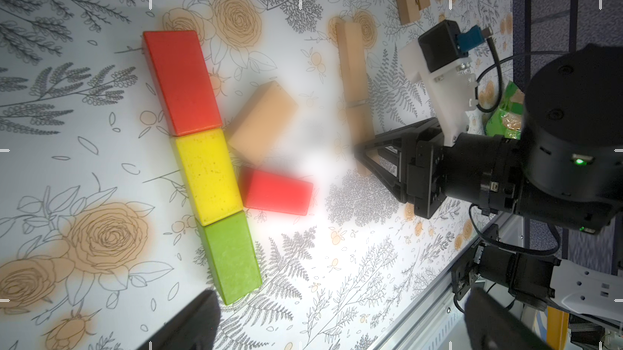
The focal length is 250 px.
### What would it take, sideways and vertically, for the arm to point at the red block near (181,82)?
left: 3.9 inches and up: 2.2 inches

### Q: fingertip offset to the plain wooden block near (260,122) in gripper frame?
left: 2.3 inches, up: 0.9 inches and forward: 4.8 inches

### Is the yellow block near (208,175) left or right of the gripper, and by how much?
left: 3.5 inches

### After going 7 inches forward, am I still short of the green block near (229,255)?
no

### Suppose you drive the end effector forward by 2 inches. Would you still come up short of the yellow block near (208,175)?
yes

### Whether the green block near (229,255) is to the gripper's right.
no

